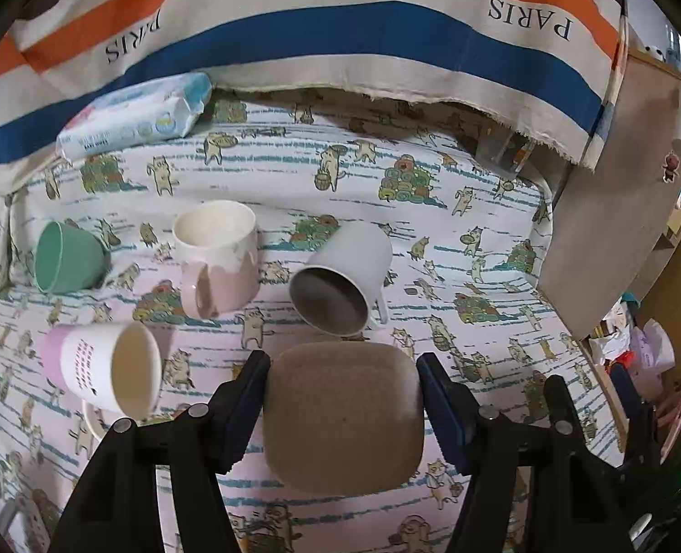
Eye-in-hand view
From where the picture was taken, the spot at pixel (537, 240) is about 42.7 cm away.
The estimated depth of the spot at pixel (513, 318) from the camera is 35.2 cm.
By my estimate, the spot at pixel (145, 310) is 25.9 cm from the camera.
